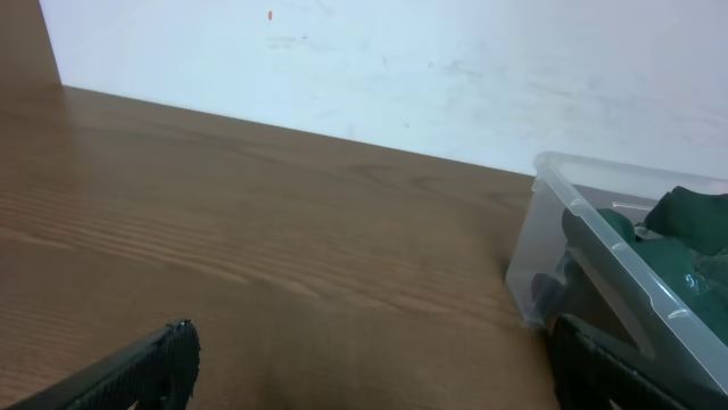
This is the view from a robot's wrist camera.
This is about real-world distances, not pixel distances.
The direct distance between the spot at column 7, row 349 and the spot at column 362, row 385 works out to 9.2 inches.
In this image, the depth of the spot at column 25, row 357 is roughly 9.3 inches.
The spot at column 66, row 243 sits 12.6 inches from the camera.
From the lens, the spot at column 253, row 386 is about 9.7 inches away.
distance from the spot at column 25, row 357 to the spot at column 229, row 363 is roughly 5.0 inches
